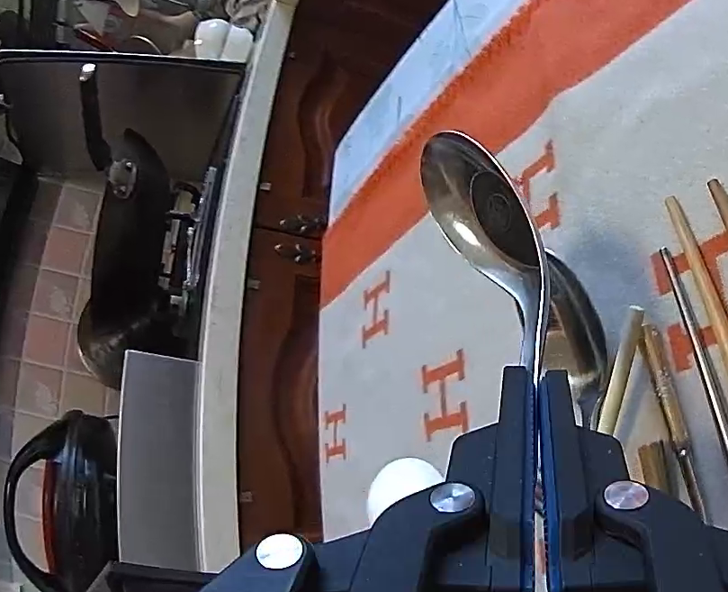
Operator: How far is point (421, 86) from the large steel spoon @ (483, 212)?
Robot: The distance separating point (421, 86) and the large steel spoon @ (483, 212) is roughly 29 cm.
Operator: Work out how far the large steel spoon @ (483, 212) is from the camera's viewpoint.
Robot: From the lens, the large steel spoon @ (483, 212) is about 16 cm away.
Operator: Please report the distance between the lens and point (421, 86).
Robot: The photo places point (421, 86) at a depth of 41 cm.
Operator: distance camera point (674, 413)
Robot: The photo places point (674, 413) at a depth of 15 cm.
